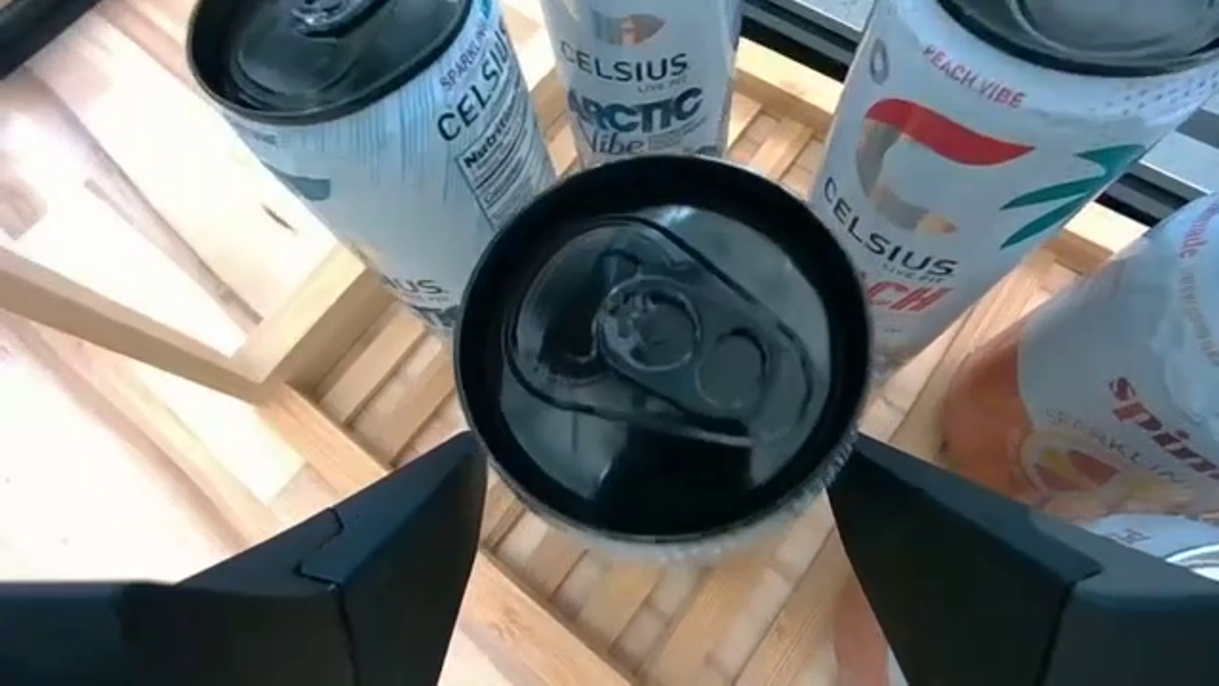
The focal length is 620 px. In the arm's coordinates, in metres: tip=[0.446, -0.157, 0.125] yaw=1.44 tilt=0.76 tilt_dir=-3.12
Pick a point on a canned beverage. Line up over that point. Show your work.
Canned beverage: at (656, 343)
Spot straight below the gripper: (663, 453)
Offset right in the image: about 0.001 m
Offset up in the image: about 0.008 m
Image right, in the arm's axes = (cos(yaw), sin(yaw)) = (cos(1.44), sin(1.44)) = (0.130, 0.991)
Image up, in the arm's axes = (-sin(yaw), cos(yaw)) = (-0.991, 0.130)
Move = offset right * image right + offset up * image up = 0.001 * (0.130, 0.991) + 0.008 * (-0.991, 0.130) = (-0.008, 0.002) m
New position = tip + move = (0.446, -0.157) + (-0.008, 0.002) = (0.438, -0.155) m
Distance to move = sqrt((-0.008)^2 + 0.002^2) = 0.008 m
Already lined up (within 0.02 m)? 0.008 < 0.02, so yes
